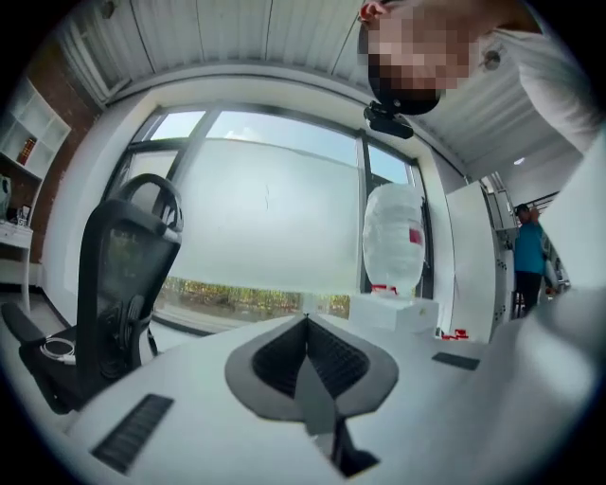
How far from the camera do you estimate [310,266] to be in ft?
3.466

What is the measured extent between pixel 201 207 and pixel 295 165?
0.868m

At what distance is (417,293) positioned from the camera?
4.307 ft

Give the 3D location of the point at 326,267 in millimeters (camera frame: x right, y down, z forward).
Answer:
(181, 195, 1082)

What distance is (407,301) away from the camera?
1.405 ft

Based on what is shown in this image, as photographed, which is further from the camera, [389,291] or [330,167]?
[330,167]

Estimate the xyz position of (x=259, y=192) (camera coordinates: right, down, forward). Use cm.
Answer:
(-33.9, -39.4, 107.1)

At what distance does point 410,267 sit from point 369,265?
16.5 centimetres

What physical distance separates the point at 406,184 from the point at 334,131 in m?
1.341

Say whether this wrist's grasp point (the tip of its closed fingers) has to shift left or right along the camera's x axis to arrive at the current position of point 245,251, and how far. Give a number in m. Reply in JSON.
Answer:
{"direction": "left", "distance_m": 0.415}

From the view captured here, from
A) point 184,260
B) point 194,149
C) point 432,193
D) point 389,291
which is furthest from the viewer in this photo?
point 432,193

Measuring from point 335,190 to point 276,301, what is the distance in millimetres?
1041

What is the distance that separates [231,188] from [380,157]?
1.690 metres

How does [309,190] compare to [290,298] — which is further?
[309,190]

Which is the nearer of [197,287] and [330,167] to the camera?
[197,287]

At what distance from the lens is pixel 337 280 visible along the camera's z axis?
1084mm

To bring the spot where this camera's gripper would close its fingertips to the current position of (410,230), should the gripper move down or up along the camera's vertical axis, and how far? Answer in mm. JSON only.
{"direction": "up", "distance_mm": 99}

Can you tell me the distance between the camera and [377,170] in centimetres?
140.4

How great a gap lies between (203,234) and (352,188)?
1330mm

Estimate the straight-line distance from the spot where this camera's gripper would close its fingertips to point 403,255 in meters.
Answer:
0.524

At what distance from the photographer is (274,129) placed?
1224mm

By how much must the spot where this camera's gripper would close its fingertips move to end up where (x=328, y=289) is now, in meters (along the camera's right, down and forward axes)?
(0.187, 0.309, 0.947)

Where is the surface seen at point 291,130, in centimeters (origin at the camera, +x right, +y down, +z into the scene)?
(-12.1, -117.3, 126.3)

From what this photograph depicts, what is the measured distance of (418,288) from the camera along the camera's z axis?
1.306 meters

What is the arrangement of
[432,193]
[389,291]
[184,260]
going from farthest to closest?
[432,193], [184,260], [389,291]

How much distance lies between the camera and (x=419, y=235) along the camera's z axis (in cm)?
48.7

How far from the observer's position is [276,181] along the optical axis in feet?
3.665
